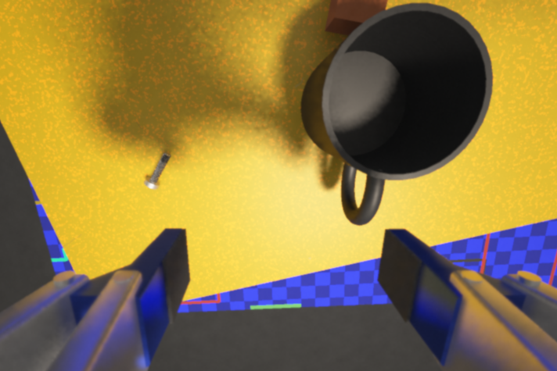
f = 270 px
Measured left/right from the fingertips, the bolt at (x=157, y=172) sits 3.5 inches to the left.
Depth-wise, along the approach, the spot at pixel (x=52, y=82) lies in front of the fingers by 4.5 inches.
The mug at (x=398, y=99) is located 6.0 inches from the end effector's fingertips.
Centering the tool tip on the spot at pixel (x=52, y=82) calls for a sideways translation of 6.3 inches to the left.
